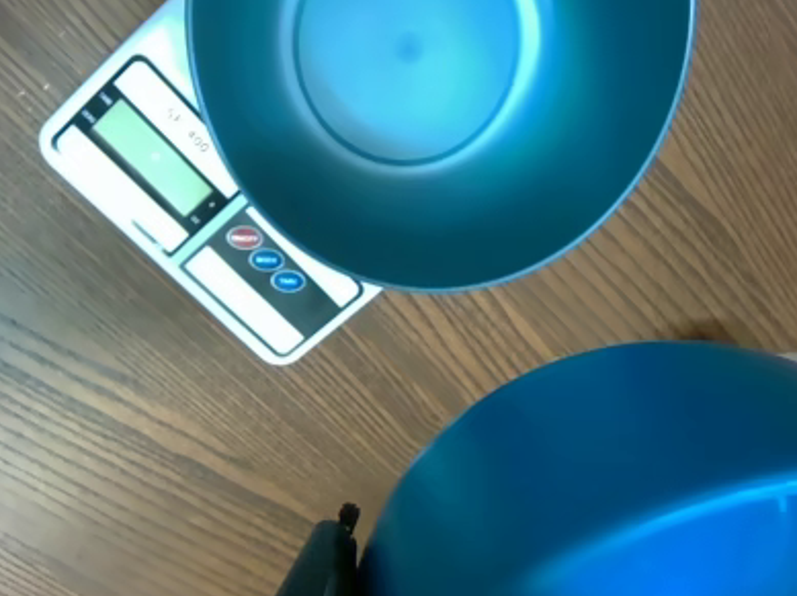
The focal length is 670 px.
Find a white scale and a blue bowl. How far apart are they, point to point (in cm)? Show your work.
White scale: at (123, 138), depth ≈ 27.9 cm
Blue bowl: at (439, 89), depth ≈ 27.6 cm
Difference in the image plane ≈ 13.4 cm
Depth difference = 27.9 - 27.6 = 0.3 cm
Total distance = √(difference in the image plane² + depth difference²) = √(13.4² + 0.3²) = 13.4 cm
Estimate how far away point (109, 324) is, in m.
0.322
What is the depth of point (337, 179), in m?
0.267
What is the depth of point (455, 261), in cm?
25.0
